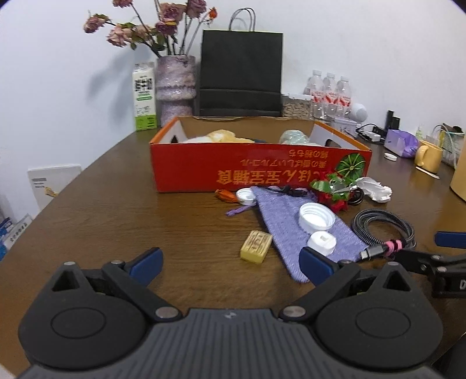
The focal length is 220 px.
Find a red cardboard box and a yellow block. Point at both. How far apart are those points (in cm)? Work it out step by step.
Red cardboard box: at (259, 169), depth: about 28.3 cm
Yellow block: at (256, 246), depth: about 19.2 cm
Difference across the image: about 8.1 cm
Depth difference = 28.3 - 19.2 = 9.1 cm
Distance = sqrt(difference across the image^2 + depth difference^2) = sqrt(8.1^2 + 9.1^2) = 12.2 cm
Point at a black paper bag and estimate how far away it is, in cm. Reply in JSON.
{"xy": [240, 76], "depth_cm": 59.3}
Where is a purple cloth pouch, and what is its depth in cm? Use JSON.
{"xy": [291, 230], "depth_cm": 21.7}
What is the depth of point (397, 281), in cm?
7.1
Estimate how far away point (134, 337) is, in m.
0.044
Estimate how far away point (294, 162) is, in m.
0.281
